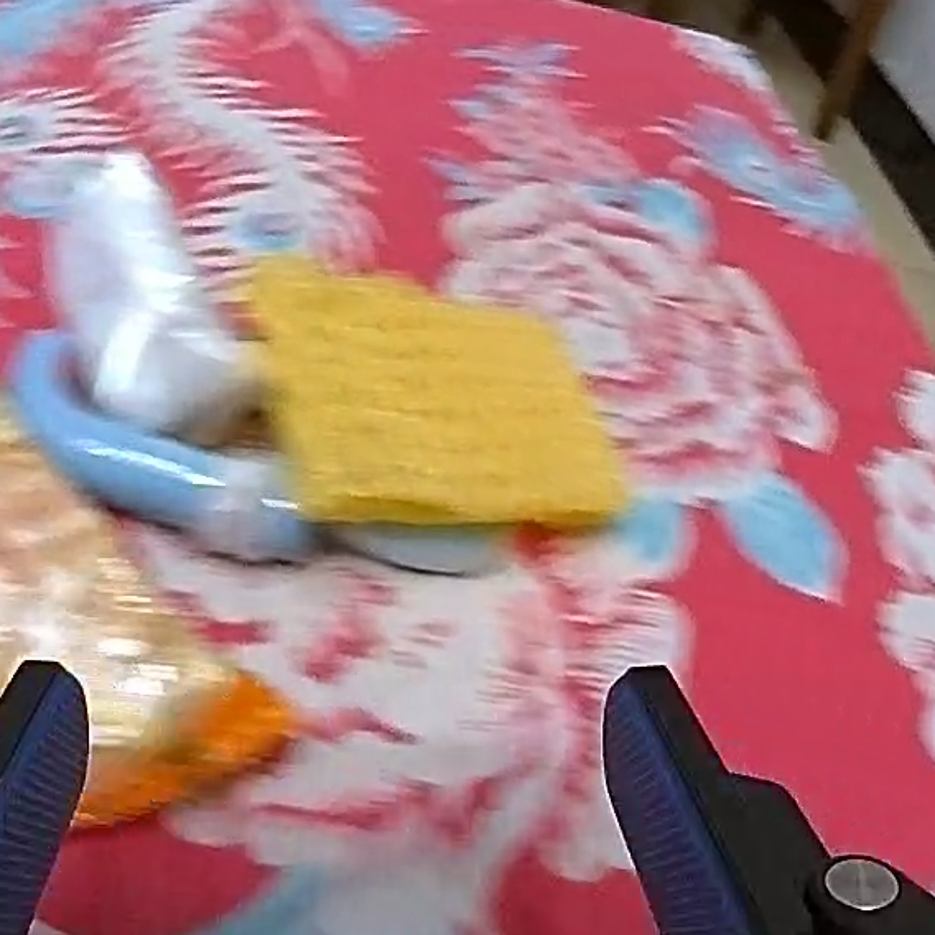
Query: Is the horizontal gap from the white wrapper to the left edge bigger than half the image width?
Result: no
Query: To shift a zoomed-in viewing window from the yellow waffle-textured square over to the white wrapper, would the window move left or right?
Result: left
